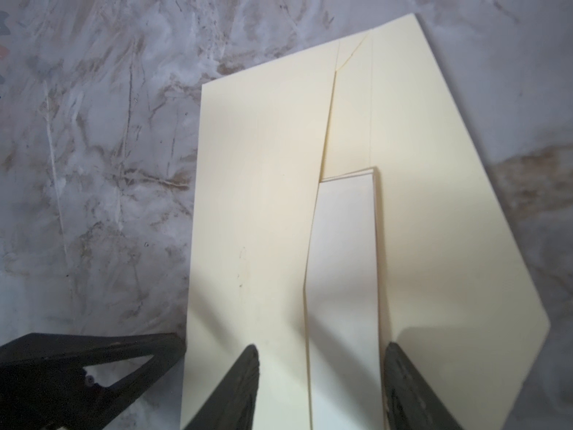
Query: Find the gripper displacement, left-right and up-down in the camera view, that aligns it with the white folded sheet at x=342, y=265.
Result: 1 cm to the right; 2 cm up
